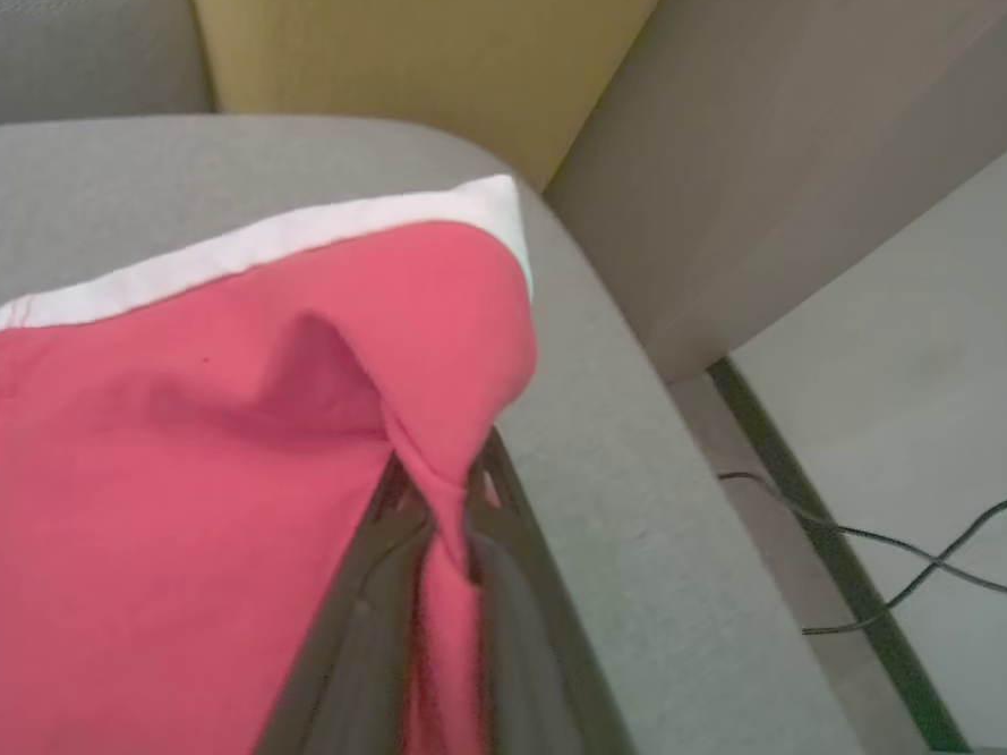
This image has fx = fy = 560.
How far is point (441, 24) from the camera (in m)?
0.338
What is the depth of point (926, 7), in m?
0.292
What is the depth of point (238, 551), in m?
0.158
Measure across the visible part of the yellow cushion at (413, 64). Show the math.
Actual size ≈ 30.3 cm
Endpoints: (210, 64), (621, 64)
Size in the image = 621 − 210 = 411 px
